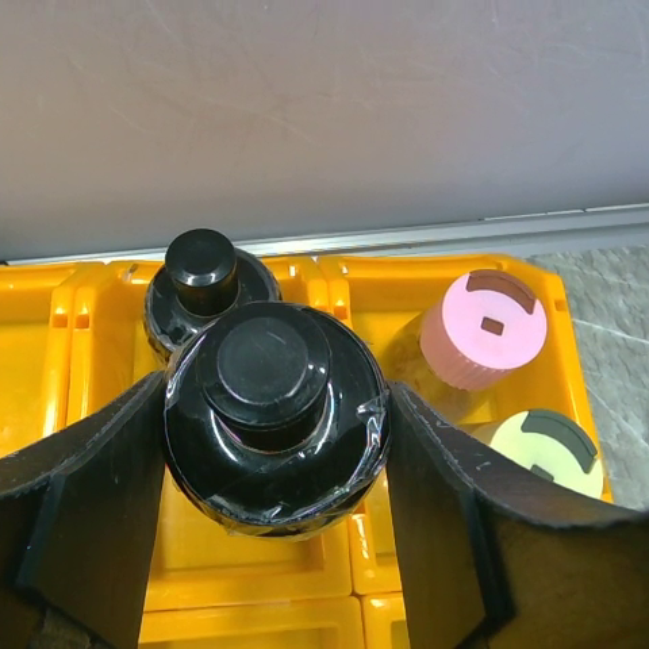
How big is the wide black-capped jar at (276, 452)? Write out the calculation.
Physical span ≈ 5.5 cm
Edges: (276, 303), (276, 536)
Apparent span = 536 - 303 = 233 px
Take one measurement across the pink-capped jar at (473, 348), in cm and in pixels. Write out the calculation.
Physical span ≈ 4.1 cm
Edges: (434, 305), (500, 377)
Apparent span = √((500 - 434)² + (377 - 305)²) = 98 px
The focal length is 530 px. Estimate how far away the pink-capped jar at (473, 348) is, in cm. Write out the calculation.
Distance from the camera = focal length × physical span / apparent span = 530 × 4.1 / 98 = 22.2 cm
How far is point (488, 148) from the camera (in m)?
0.33
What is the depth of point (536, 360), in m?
0.27
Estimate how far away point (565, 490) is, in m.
0.08
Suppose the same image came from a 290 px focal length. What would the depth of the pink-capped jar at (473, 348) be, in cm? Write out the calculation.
Distance from the camera = focal length × physical span / apparent span = 290 × 4.1 / 98 = 12.1 cm
